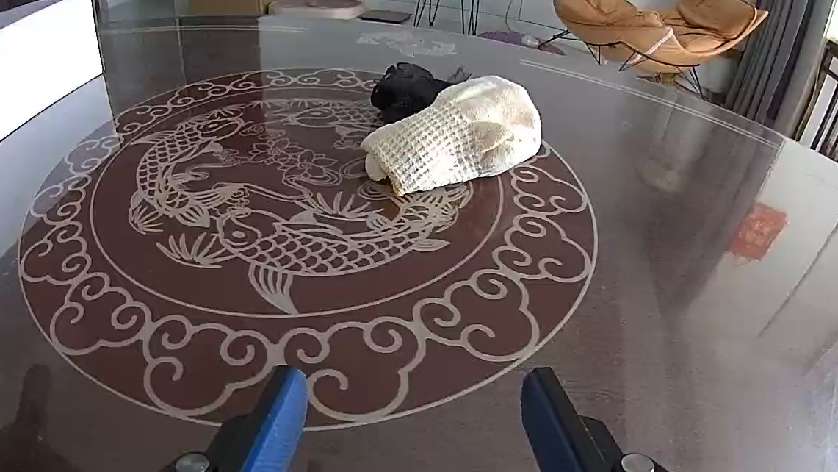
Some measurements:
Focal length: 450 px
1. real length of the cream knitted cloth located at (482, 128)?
9.9 centimetres
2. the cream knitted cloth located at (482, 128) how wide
4.7 centimetres
